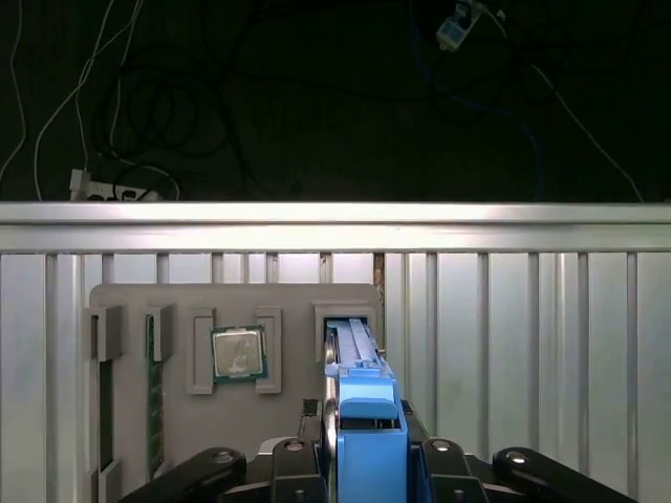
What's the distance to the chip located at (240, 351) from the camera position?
Maybe 11in.

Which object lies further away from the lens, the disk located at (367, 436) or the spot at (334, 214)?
The spot at (334, 214) sits farther back.

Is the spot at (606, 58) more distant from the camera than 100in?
No.

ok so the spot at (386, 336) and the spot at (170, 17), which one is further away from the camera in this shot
That would be the spot at (170, 17).

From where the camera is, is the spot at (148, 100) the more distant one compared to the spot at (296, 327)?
Yes.

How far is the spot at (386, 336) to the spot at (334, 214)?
Best guess: 4in.

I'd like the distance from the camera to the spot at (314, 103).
That's 45in.

